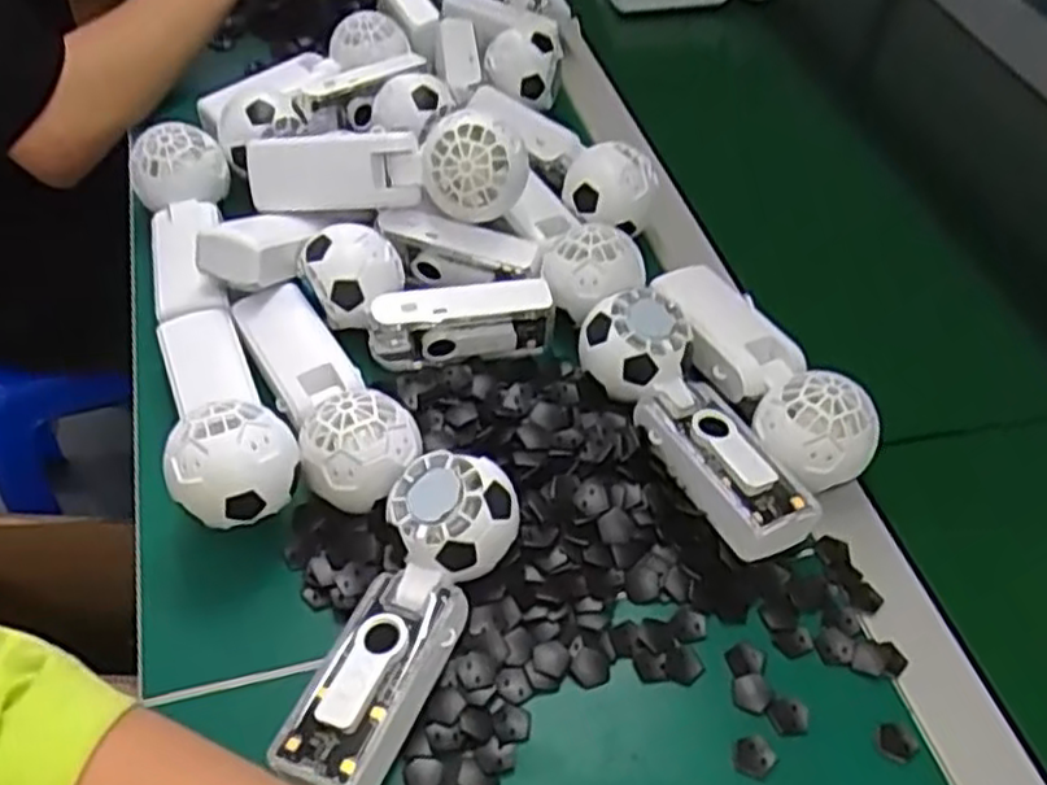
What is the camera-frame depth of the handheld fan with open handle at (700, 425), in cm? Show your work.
Edges: (601, 301), (800, 545)
Actual size parallel to the image plane ≈ 17.1 cm
Apparent size = √((800 - 601)² + (545 - 301)²) = 315 px
Focal length ≈ 900 px
Distance = focal length × actual size / apparent size = 900 × 17.1 / 315 = 48.9 cm
